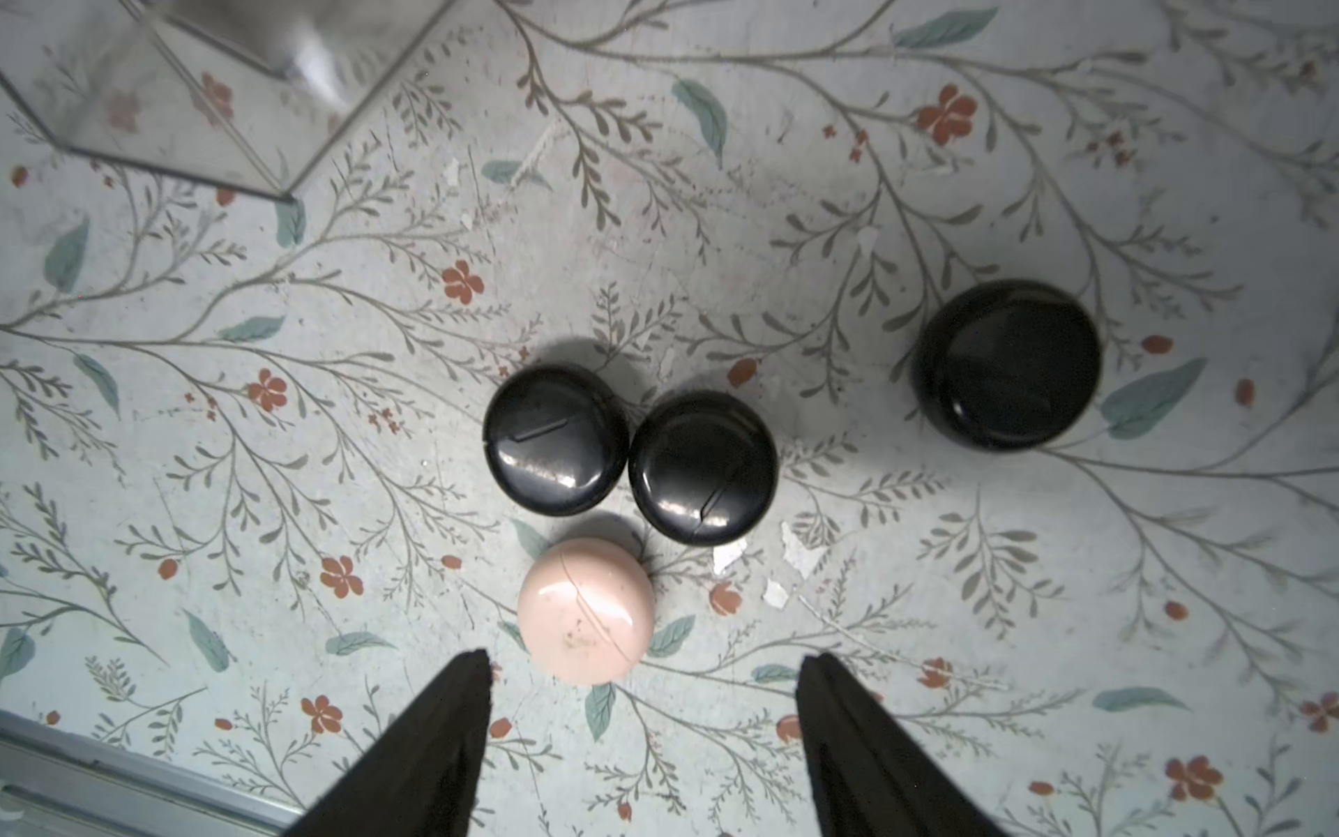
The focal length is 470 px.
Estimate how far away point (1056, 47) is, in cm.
13.8
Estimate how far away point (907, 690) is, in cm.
17.7
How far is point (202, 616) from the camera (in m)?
0.20
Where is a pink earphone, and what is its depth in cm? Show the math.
Pixel: (586, 610)
Endpoints: (518, 612), (654, 612)
Apparent size = 654 - 518 = 136 px
Physical size ~ 4.8 cm
Depth = focal length * physical size / apparent size = 470 * 4.8 / 136 = 16.6 cm
